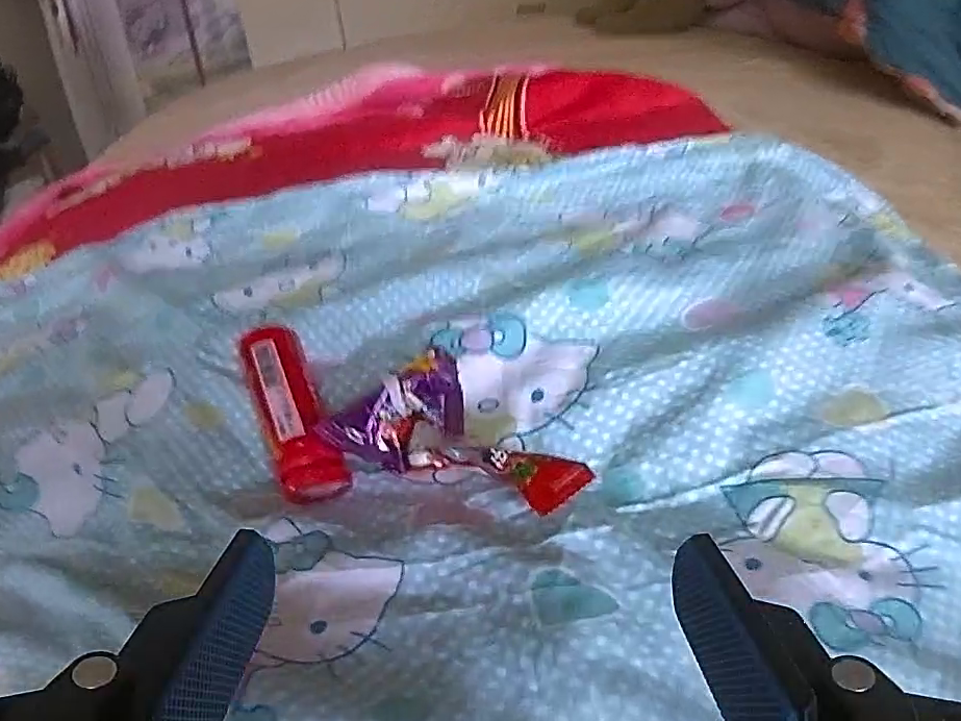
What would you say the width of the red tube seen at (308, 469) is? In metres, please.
I'd put it at 0.030 m.
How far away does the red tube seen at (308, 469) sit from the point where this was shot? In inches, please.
Estimated at 11.0 in.
